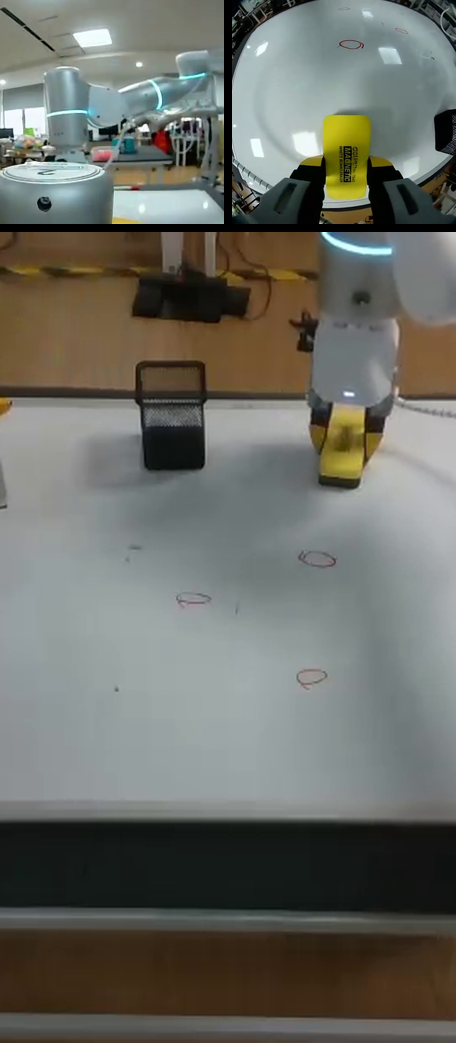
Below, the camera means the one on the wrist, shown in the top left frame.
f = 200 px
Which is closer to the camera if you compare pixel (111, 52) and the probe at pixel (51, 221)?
The probe at pixel (51, 221).
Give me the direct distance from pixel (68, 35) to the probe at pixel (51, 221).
About 347 centimeters.
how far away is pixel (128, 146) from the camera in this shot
About 206 centimeters.
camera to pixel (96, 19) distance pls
About 274 centimeters.
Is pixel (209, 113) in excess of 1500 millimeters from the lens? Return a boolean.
True
